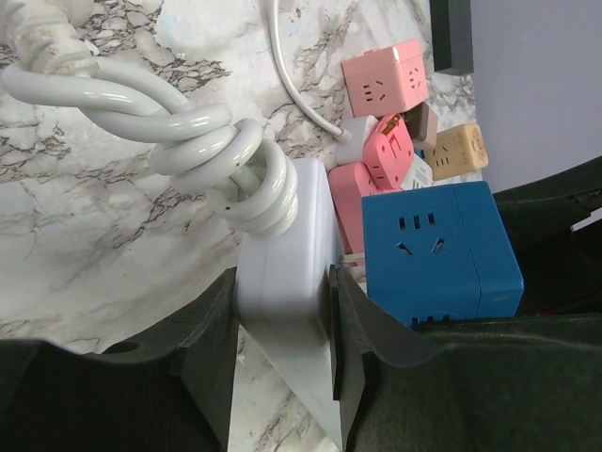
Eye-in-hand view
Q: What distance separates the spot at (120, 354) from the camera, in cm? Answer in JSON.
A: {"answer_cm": 6.6}
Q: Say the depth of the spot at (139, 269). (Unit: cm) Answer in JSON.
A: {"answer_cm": 22.0}
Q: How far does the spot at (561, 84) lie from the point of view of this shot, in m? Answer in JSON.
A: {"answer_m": 0.603}
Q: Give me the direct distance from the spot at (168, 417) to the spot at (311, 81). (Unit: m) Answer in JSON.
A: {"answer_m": 0.317}
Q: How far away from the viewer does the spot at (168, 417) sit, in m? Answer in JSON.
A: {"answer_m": 0.063}
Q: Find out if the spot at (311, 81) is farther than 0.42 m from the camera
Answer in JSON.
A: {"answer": false}
